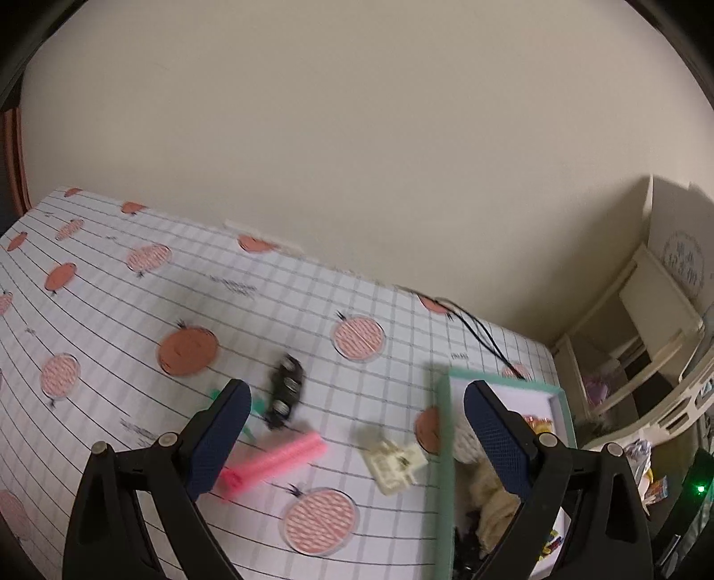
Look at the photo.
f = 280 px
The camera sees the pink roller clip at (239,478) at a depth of 7 inches.
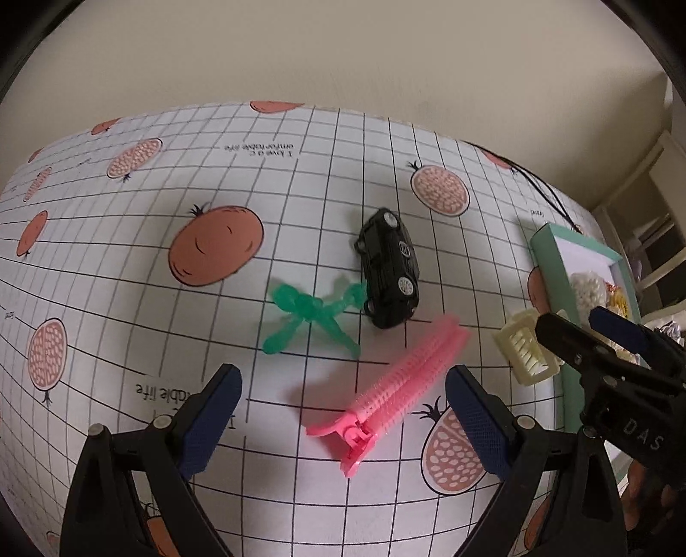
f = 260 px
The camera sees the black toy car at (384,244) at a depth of 6 inches.
